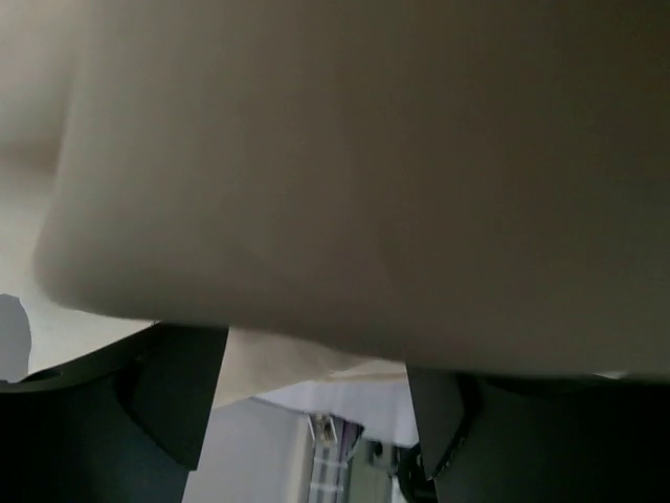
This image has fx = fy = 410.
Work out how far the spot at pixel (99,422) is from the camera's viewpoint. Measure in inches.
Approximately 2.7 inches
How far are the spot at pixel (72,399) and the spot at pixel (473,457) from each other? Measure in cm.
Approximately 6.7 centimetres
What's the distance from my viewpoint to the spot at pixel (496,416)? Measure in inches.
Approximately 2.4 inches
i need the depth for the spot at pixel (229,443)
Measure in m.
Approximately 0.419 metres
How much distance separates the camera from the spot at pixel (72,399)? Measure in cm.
Approximately 6.1 centimetres
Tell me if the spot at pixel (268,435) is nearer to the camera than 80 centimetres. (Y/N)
Y
